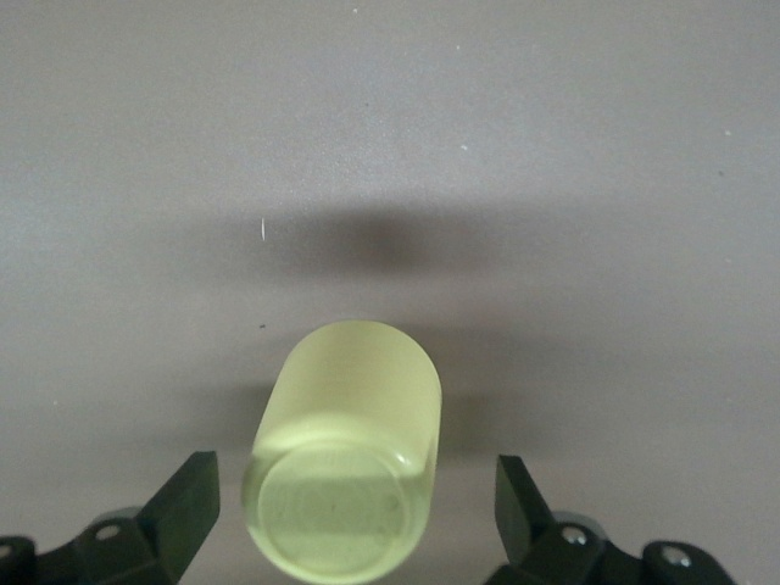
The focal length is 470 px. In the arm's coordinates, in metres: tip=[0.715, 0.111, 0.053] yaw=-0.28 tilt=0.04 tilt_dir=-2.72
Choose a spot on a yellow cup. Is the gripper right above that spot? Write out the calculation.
Yellow cup: pixel (336, 494)
Going straight down, the gripper lands at: (362, 466)
Offset right in the picture ≈ -0.005 m
Offset up in the picture ≈ 0.007 m, ignoring height (the point only appears below the landing spot because of the viewpoint)
Picture right, in the arm's axes = (cos(yaw), sin(yaw)) = (cos(-0.28), sin(-0.28)) = (0.961, -0.276)
Picture up, in the arm's axes = (-sin(yaw), cos(yaw)) = (0.276, 0.961)
Move = offset right · picture right + offset up · picture up = -0.005 · (0.961, -0.276) + 0.007 · (0.276, 0.961) = (-0.003, 0.008) m
Goal = tip + move = (0.715, 0.111) + (-0.003, 0.008) = (0.712, 0.119) m
Distance to move = √((-0.003)² + 0.008²) = 0.009 m
Lined up (within 0.02 m)? 0.009 < 0.02, so yes
